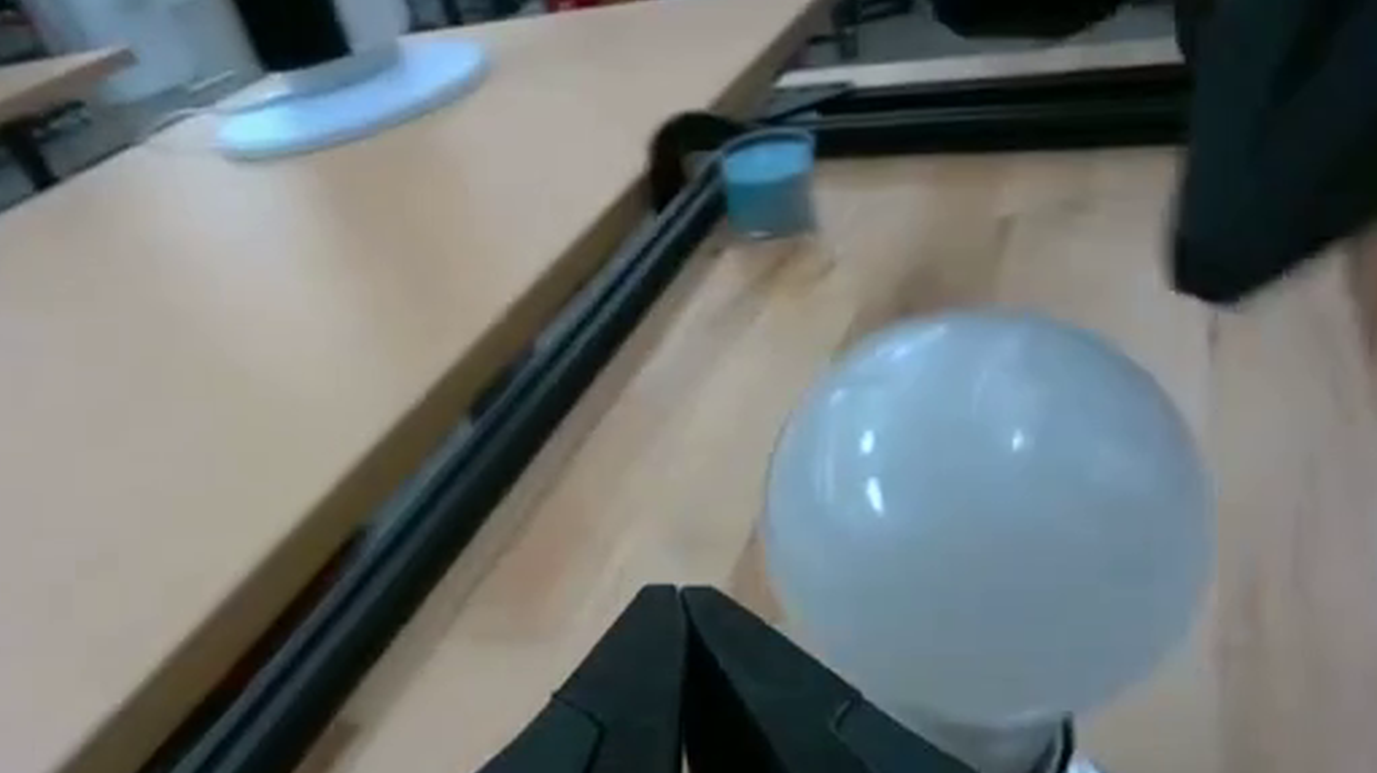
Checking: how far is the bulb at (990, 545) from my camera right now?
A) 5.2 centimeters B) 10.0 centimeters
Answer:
B)
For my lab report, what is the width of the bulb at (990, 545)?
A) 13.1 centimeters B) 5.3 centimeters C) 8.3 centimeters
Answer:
B)
